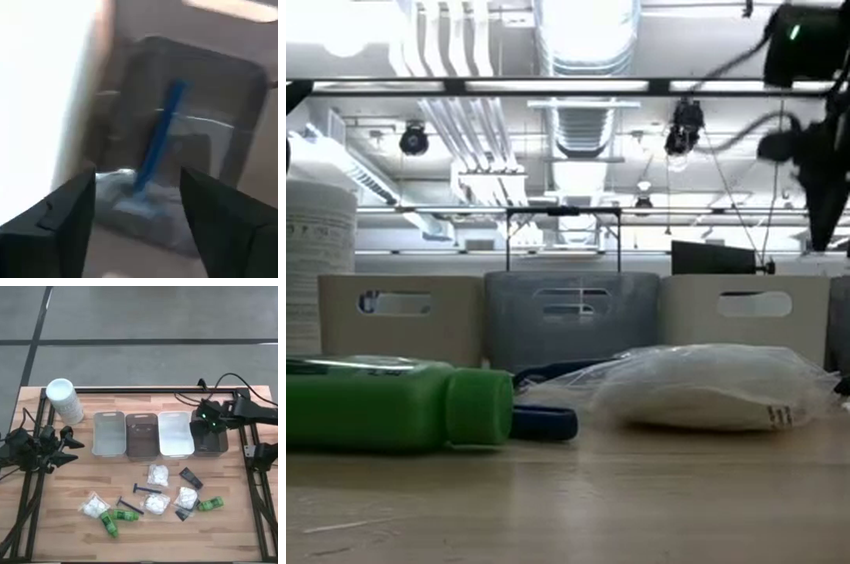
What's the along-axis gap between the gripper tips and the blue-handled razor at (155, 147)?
about 10.5 centimetres
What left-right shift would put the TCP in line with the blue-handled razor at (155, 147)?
right 2.0 centimetres
